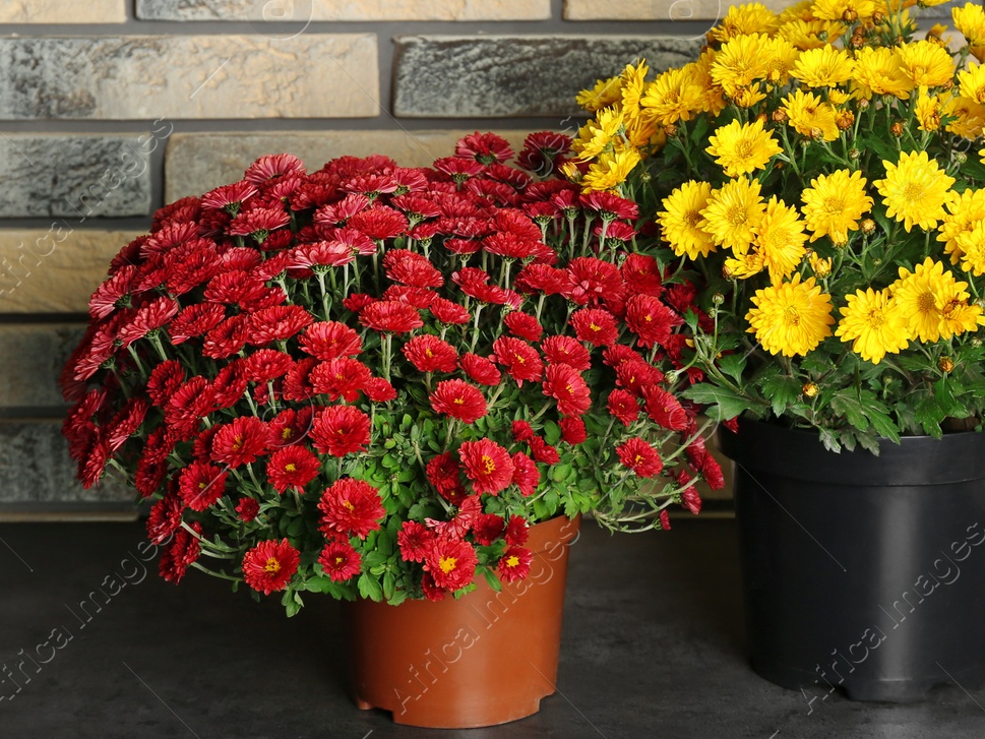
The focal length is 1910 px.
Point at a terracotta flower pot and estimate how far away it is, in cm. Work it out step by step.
Pixel: (466, 645)
Endpoints: (355, 699), (561, 599)
Span in the image = sqrt((561 - 355)^2 + (699 - 599)^2) = 229 px
True span: about 11.6 cm
Depth = focal length * true span / span in the image = 1910 * 11.6 / 229 = 96.8 cm
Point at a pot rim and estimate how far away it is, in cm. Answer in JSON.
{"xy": [880, 467], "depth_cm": 96.6}
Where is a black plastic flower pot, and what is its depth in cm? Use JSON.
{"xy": [873, 558], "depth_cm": 97.9}
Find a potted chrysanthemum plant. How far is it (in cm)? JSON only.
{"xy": [914, 294], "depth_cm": 91.6}
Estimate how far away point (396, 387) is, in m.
0.932
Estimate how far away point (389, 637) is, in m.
0.959
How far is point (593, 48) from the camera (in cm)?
121.4
